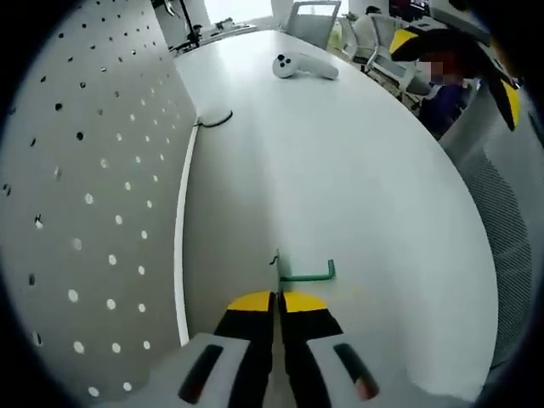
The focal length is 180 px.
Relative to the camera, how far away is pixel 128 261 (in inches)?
3.20

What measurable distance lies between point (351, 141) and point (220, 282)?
0.649 ft

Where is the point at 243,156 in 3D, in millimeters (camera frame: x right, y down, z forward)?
(-34, -57, 192)

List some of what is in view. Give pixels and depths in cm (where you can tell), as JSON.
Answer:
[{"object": "pegboard", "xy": [93, 169]}, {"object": "white table", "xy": [340, 169], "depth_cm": 16.8}, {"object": "green hook", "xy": [307, 277], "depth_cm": 12.4}]

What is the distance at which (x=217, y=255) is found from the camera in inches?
5.63

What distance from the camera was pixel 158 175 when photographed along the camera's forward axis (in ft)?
0.438

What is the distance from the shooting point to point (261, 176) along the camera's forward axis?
0.576 feet

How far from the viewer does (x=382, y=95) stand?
237mm

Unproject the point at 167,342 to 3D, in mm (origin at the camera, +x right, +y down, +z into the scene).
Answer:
(-78, 98, 85)

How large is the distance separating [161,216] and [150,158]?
0.166 feet

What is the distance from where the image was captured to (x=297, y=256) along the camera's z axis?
0.135 m

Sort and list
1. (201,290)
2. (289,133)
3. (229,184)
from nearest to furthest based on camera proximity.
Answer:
(201,290) → (229,184) → (289,133)

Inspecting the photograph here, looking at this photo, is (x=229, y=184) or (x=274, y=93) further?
(x=274, y=93)

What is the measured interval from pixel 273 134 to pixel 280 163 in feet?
0.162

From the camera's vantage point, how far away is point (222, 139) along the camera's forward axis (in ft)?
0.700

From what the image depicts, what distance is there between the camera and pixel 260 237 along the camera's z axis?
5.74 inches

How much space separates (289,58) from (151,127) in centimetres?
29.1

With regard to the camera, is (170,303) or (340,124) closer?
(170,303)
